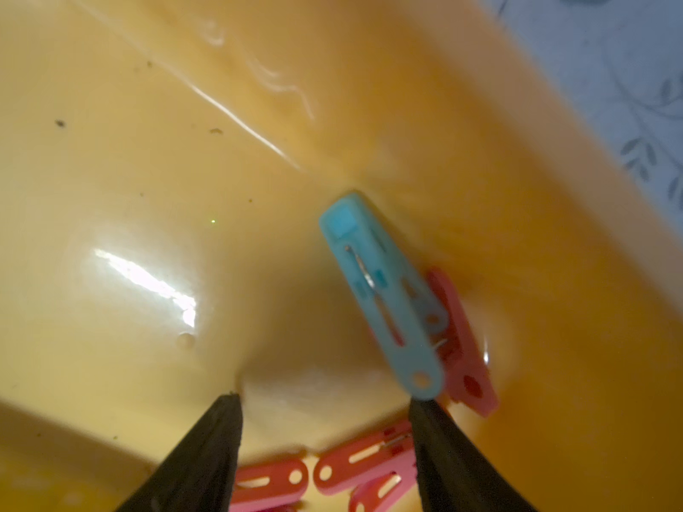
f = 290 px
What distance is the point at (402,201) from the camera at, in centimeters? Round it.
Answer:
The point at (402,201) has a depth from the camera of 10cm.
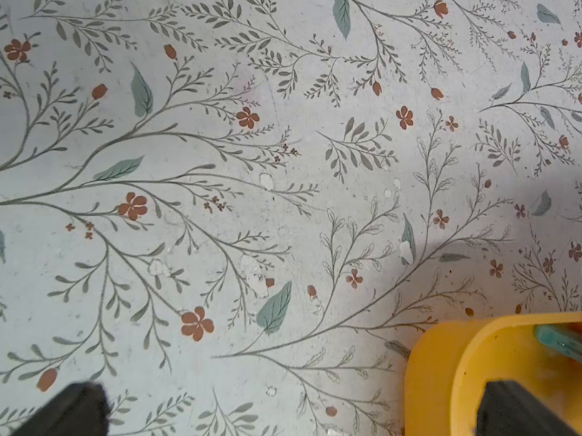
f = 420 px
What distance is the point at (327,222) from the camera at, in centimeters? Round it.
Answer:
The point at (327,222) has a depth from the camera of 30cm.
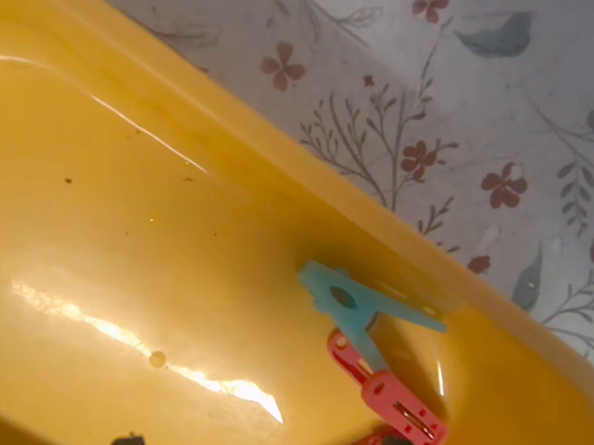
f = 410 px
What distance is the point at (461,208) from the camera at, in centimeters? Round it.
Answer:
The point at (461,208) has a depth from the camera of 16cm.
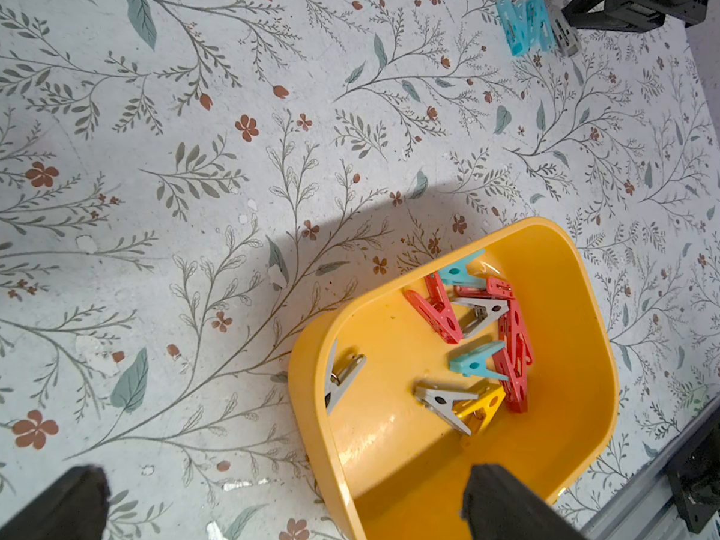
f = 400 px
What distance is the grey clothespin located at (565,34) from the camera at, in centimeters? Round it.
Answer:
The grey clothespin located at (565,34) has a depth from the camera of 47cm.
